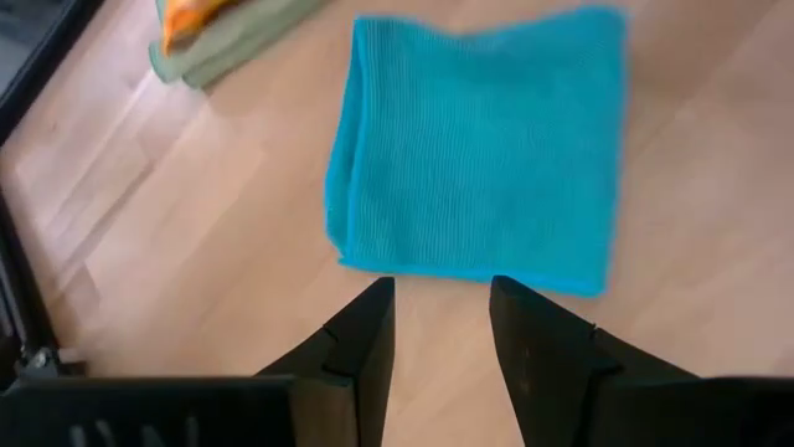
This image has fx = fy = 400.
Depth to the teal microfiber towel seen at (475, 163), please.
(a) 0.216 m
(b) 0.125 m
a
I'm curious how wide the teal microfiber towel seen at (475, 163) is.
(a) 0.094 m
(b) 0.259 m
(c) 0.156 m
c
